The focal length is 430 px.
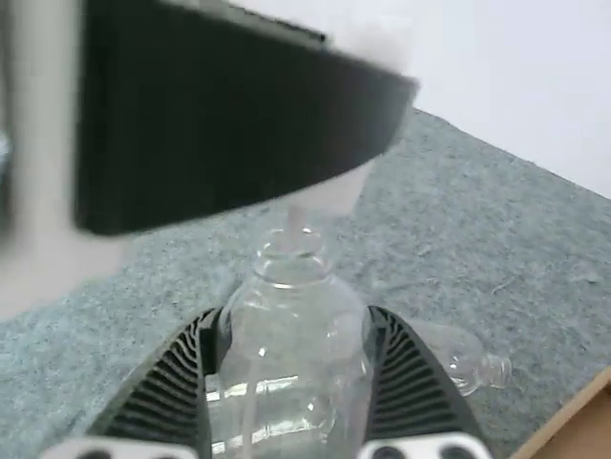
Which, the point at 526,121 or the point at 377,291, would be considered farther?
the point at 526,121

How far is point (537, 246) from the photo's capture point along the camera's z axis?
0.337 metres

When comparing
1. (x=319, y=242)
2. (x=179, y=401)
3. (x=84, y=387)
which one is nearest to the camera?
(x=179, y=401)

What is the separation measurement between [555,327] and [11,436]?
33.7cm

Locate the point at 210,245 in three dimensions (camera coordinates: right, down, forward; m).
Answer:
(-0.079, 0.011, 0.327)

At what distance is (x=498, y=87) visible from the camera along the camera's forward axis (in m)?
0.402

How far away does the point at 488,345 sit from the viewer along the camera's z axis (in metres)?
0.278

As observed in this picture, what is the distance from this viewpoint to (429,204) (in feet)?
1.191

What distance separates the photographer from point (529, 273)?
31.9 cm

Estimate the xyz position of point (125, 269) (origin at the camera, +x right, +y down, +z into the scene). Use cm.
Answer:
(-13.6, 2.8, 31.2)

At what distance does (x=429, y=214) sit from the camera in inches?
13.94

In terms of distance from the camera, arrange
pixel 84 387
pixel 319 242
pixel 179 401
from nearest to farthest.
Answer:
pixel 179 401, pixel 84 387, pixel 319 242

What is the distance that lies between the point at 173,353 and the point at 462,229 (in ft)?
0.944

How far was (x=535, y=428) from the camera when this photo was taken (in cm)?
24.4

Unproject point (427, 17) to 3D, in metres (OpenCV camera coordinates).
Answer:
(0.110, -0.207, 0.421)

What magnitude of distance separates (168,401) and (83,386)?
0.676ft

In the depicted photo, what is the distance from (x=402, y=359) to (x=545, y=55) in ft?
1.204

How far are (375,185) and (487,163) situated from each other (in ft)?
0.366

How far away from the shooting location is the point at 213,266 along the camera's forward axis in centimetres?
31.4

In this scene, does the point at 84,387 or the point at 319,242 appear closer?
the point at 84,387

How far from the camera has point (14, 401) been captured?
250mm

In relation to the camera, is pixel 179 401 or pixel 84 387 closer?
pixel 179 401

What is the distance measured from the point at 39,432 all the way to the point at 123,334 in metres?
0.068
